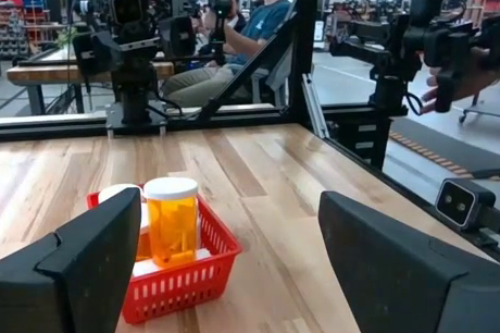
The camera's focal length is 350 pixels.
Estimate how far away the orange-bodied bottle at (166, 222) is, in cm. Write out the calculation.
True size ~ 3.8 cm
Edges: (149, 222), (196, 222)
Apparent size = 196 - 149 = 47 px
Depth = focal length * true size / apparent size = 350 * 3.8 / 47 = 28.3 cm
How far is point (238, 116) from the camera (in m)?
0.795
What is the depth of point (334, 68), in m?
5.353
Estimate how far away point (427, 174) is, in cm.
256.0
